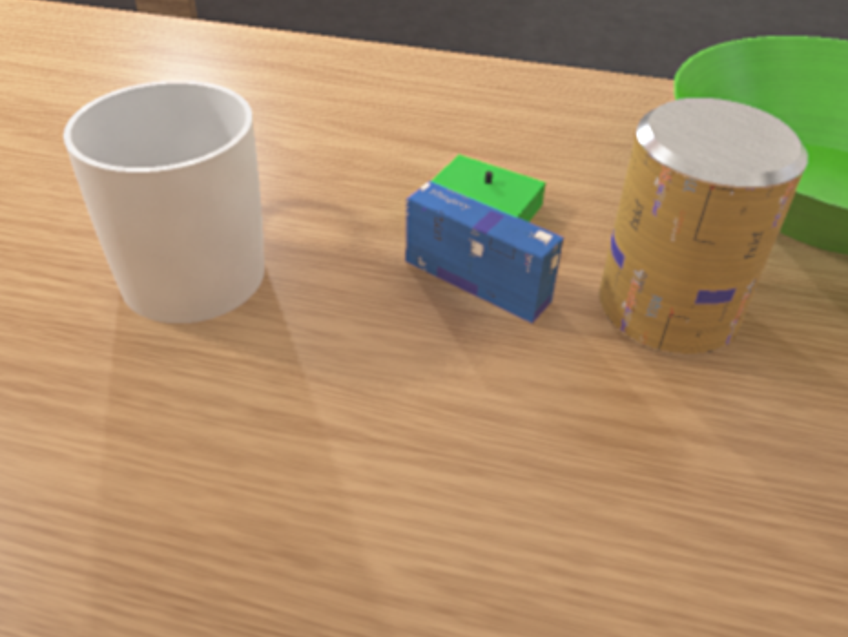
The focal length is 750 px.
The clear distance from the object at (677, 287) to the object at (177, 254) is 18.2 centimeters.
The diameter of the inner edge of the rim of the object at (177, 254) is 8.2 centimeters.
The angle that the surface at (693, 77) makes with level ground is 51°.
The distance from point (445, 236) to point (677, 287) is 12.0 centimeters.
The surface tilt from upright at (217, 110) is 1°.
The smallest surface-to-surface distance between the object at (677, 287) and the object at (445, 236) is 2.5 centimeters.
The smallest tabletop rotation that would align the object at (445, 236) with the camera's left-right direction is 36°.
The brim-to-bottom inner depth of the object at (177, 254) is 9.3 centimeters.
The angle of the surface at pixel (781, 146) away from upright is 90°.
